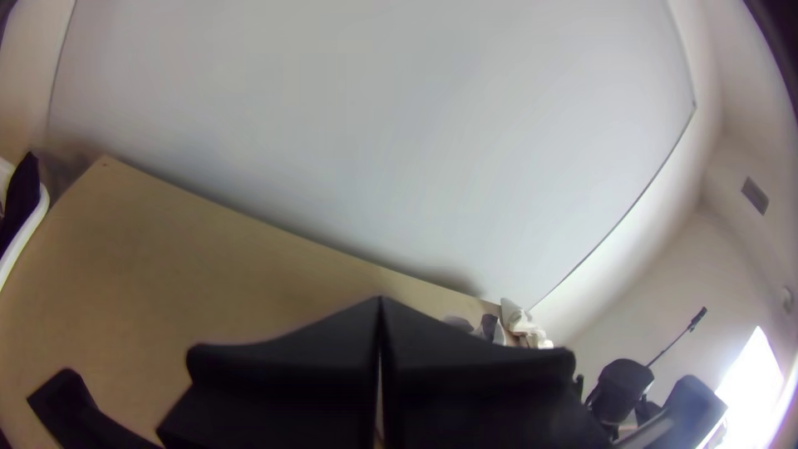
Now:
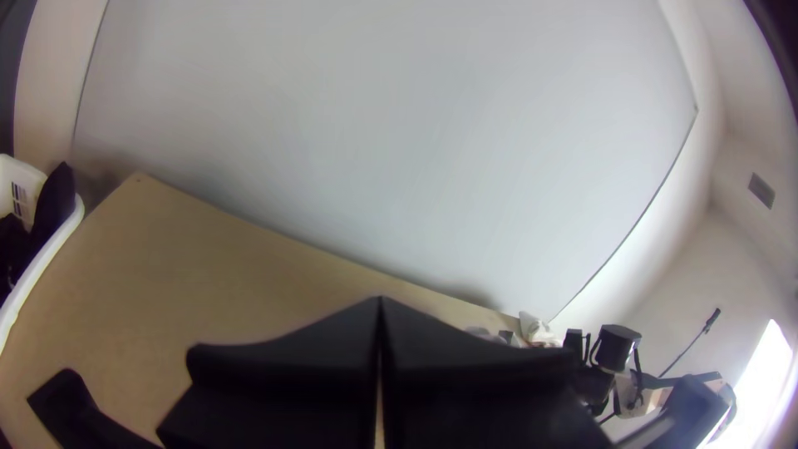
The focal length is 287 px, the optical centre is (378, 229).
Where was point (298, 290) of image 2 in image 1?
[268, 280]
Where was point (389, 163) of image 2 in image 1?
[368, 144]
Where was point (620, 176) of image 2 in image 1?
[610, 168]
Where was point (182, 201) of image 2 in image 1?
[151, 187]
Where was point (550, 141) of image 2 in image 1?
[540, 128]
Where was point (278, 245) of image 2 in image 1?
[248, 231]
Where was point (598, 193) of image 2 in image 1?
[586, 183]
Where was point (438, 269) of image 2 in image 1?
[418, 254]
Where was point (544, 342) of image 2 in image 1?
[525, 332]
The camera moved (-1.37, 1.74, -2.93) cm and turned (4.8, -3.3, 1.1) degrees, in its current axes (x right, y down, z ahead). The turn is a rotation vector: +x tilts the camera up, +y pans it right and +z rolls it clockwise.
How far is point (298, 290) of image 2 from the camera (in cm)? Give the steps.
In image 1: (268, 280)
Lens distortion: small
Corrected for the turn = (268, 280) rotated by (-4.8, 3.3, -1.1) degrees = (286, 306)
Parallax in y = 306 - 290 = 16 px
Pixels from centre = 306 - 229 = 77 px
Depth = (focal length * move down - pixels from centre * move ahead) / parallax = (287 * 1.74 - 77 * (-2.93)) / 16 = (499.38 - (-225.61)) / 16 = 724.99 / 16 = 45.3 cm
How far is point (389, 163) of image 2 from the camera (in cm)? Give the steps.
In image 1: (368, 144)
Lens distortion: small
Corrected for the turn = (368, 144) rotated by (-4.8, 3.3, -1.1) degrees = (383, 170)
Parallax in y = 170 - 163 = 7 px, too small to triangulate
Depth by eye: about 60.0 cm
